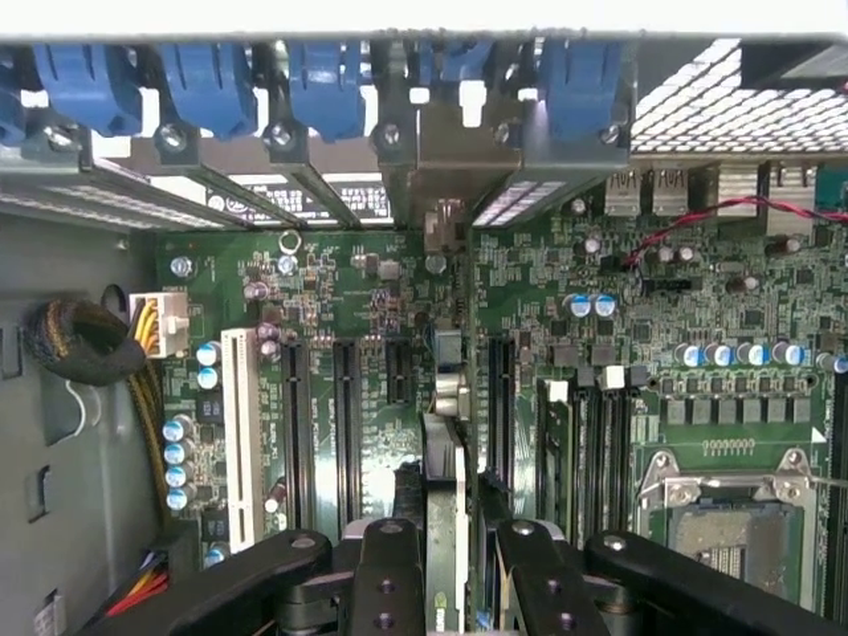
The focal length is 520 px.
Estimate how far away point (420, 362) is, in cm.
20.9
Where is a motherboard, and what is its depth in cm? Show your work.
Location: (655, 384)
Edges: (186, 356), (838, 407)
Size in pixels = √((838 − 186)² + (407 − 356)²) = 654 px
Real size ≈ 26.7 cm
Distance = focal length × real size ÷ size in pixels = 520 × 26.7 ÷ 654 = 21.2 cm
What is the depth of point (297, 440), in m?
0.209
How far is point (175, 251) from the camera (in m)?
0.204
